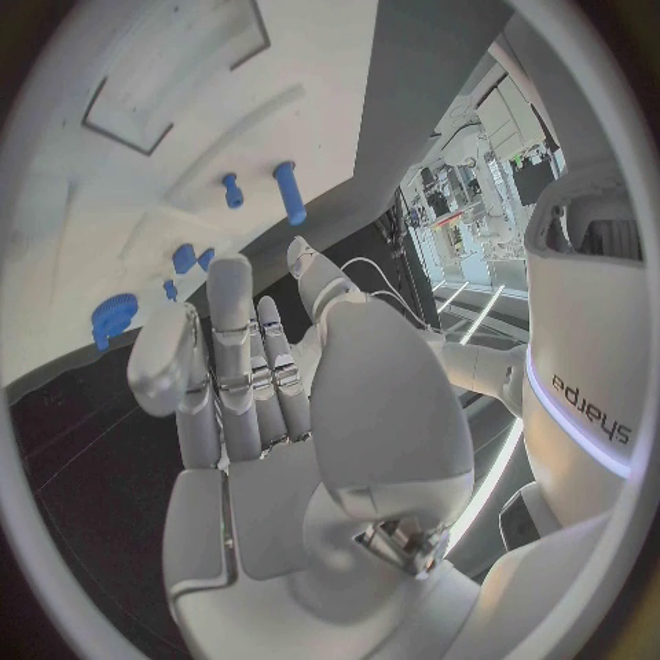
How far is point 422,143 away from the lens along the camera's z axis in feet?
0.699

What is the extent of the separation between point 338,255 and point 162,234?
2.003 ft

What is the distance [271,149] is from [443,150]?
8.585 feet

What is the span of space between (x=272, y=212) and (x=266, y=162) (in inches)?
3.40

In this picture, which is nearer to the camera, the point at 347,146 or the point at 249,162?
the point at 249,162

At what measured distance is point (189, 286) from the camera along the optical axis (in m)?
0.247

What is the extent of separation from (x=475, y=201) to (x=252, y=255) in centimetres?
372.5

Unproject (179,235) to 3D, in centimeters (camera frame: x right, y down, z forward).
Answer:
(-13.2, -6.9, 13.3)

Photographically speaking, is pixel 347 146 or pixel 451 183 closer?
pixel 347 146

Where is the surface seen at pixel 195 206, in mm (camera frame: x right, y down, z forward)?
(-104, -80, 120)

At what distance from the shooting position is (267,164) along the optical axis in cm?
12.8

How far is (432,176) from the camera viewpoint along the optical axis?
214.4cm

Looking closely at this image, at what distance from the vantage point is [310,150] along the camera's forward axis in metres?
0.142

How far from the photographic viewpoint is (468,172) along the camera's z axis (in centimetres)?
220.6

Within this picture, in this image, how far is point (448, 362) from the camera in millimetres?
408

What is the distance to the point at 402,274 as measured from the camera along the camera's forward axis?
67.5 cm

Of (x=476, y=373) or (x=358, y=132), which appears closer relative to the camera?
(x=358, y=132)

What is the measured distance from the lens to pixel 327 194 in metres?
0.252

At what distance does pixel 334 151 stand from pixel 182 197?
148 mm

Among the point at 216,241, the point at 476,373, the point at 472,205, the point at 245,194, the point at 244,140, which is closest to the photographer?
the point at 244,140

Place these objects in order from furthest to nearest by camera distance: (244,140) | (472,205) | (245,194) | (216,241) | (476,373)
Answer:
(472,205) → (476,373) → (216,241) → (245,194) → (244,140)

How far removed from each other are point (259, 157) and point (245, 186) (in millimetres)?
28

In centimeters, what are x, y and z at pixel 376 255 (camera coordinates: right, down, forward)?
(20.2, -22.9, 68.3)
